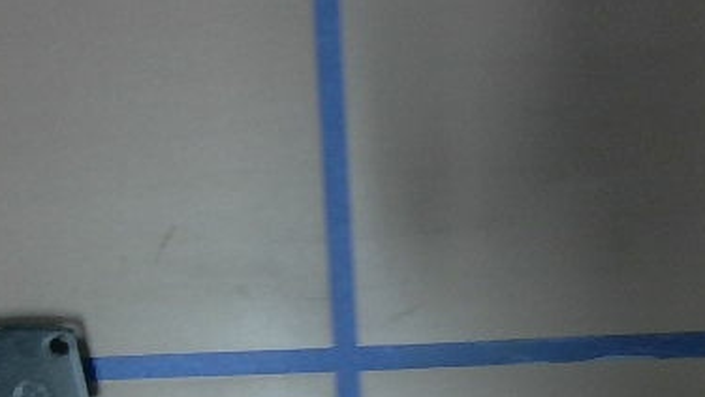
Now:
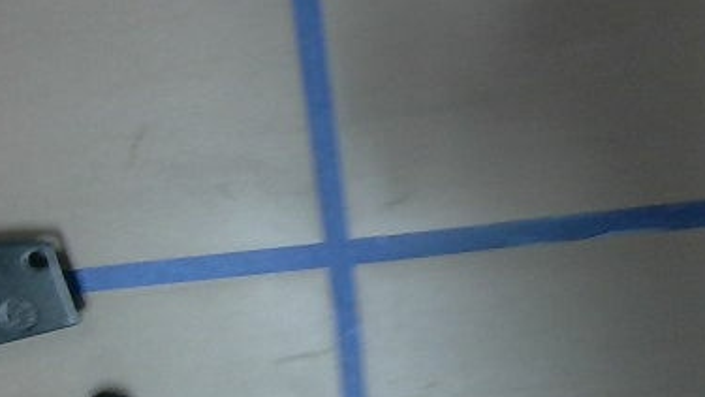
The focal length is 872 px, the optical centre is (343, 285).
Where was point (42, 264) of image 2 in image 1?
[62, 350]
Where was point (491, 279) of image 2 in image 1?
[490, 393]
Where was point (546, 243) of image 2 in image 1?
[544, 363]
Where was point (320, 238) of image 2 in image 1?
[330, 343]
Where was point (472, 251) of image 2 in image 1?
[474, 365]
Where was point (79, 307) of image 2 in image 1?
[93, 394]
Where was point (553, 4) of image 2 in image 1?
[559, 144]
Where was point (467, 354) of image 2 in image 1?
out of view
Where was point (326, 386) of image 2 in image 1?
out of view
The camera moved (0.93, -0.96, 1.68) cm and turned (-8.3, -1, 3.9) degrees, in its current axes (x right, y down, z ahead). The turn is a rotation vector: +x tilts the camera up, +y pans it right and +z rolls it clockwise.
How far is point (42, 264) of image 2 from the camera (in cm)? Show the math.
In image 1: (62, 350)
Lens distortion: small
Without the rotation = (62, 350) rotated by (8.3, 1, -3.9) degrees = (80, 242)
Shift in x = 80 - 42 = 38 px
Pixels from centre = 80 - 343 = -263 px
Depth = (focal length · move right - pixels from centre · move ahead) / shift = (872 · 0.93 - (-263) · 1.68) / 38 = (810.96 - (-441.84)) / 38 = 1252.8 / 38 = 33.0 cm
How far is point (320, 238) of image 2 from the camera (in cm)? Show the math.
In image 1: (330, 343)
Lens distortion: small
Without the rotation = (330, 343) rotated by (8.3, 1, -3.9) degrees = (345, 217)
Shift in x = 345 - 320 = 25 px
Pixels from centre = 345 - 343 = 2 px
Depth = (focal length · move right - pixels from centre · move ahead) / shift = (872 · 0.93 - 2 · 1.68) / 25 = (810.96 - 3.36) / 25 = 807.6 / 25 = 32.3 cm
